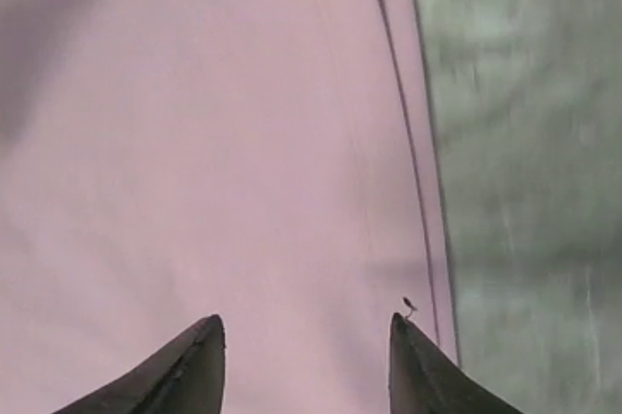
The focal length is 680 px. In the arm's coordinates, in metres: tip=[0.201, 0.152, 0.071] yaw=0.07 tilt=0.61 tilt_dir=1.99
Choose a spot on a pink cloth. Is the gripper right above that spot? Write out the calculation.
Pink cloth: at (95, 93)
Going straight down, the gripper lands at: (361, 253)
Gap right in the picture: about -0.085 m
Gap up in the picture: about 0.046 m
Picture right, in the arm's axes = (cos(yaw), sin(yaw)) = (cos(0.07), sin(0.07)) = (0.998, 0.070)
Picture up, in the arm's axes = (-sin(yaw), cos(yaw)) = (-0.070, 0.998)
Move = gap right * picture right + gap up * picture up = -0.085 * (0.998, 0.070) + 0.046 * (-0.070, 0.998) = (-0.088, 0.040) m
Target = tip + move = (0.201, 0.152) + (-0.088, 0.040) = (0.113, 0.192) m
Distance to move = sqrt((-0.088)^2 + 0.040^2) = 0.097 m
Lined up (within 0.02 m)? 0.097 >= 0.02, so no
